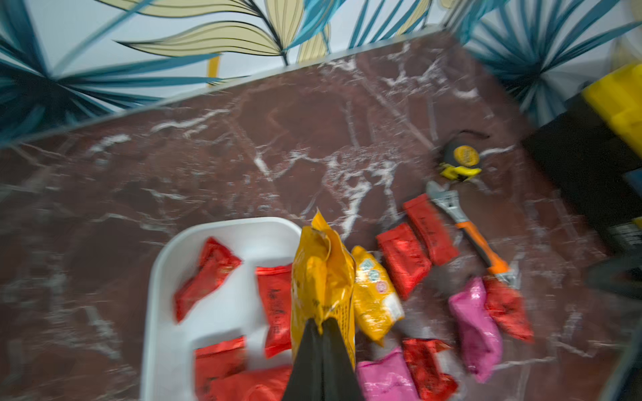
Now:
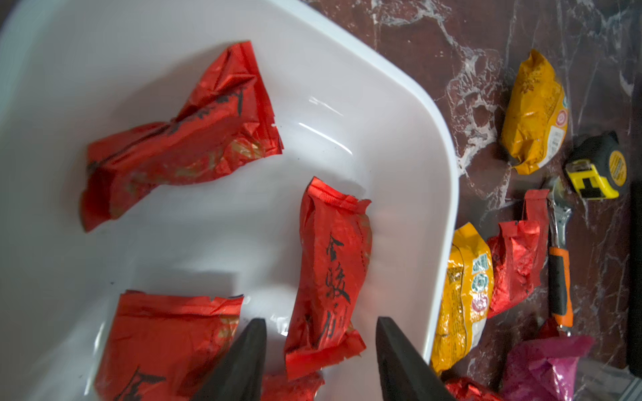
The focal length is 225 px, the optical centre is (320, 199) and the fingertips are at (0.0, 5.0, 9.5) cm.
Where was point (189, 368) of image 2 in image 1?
[227, 371]
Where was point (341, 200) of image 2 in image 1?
[275, 270]
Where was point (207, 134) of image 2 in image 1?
[208, 273]
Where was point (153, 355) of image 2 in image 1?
[211, 370]
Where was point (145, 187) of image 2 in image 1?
[192, 302]
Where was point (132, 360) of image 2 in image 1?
[204, 374]
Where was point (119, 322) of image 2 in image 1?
[197, 361]
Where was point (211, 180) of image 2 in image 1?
[215, 289]
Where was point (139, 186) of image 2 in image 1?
[190, 303]
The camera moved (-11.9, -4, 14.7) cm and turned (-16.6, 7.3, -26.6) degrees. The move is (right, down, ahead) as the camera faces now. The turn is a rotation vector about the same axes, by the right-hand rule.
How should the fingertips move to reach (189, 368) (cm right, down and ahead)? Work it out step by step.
Match in image 1: (227, 371)
Lens distortion: small
Without the rotation = (227, 371) rotated by (16.6, -7.3, 26.6) degrees = (156, 236)
Disparity in y = 236 - 368 = -132 px
Pixels from centre = 236 - 199 = 37 px
Depth = (focal length * move down - pixels from centre * move ahead) / disparity = (225 * (-4) - 37 * 14.7) / (-132) = (-900 - 543.9) / (-132) = -1443.9 / (-132) = 10.9 cm
Right of the camera ≈ -6.3 cm
Down from the camera ≈ 7.7 cm
Offset = (right, down, depth) - fingertips = (-6.3, 7.7, 10.9) - (0.0, 5.0, 9.5) = (-6.3, 2.7, 1.4) cm
Between the fingers? no
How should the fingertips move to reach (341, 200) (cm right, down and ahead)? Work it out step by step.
Match in image 1: (275, 270)
Lens distortion: small
Without the rotation = (275, 270) rotated by (16.6, -7.3, 26.6) degrees = (234, 172)
Disparity in x = 234 - 341 = -107 px
Pixels from centre = 234 - 320 = -86 px
Depth = (focal length * move right - pixels from centre * move ahead) / disparity = (225 * (-11.9) - (-86) * 14.7) / (-107) = (-2677.5 - (-1264.2)) / (-107) = -1413.3 / (-107) = 13.2 cm
Right of the camera = (x - centre x) * depth / focal length = (341 - 320) * 13.2 / 225 = 1.2 cm
Down from the camera = (y - centre y) * depth / focal length = (200 - 199) * 13.2 / 225 = 0.1 cm
Offset = (right, down, depth) - fingertips = (1.2, 0.1, 13.2) - (0.0, 5.0, 9.5) = (1.2, -4.9, 3.7) cm
Between the fingers? no
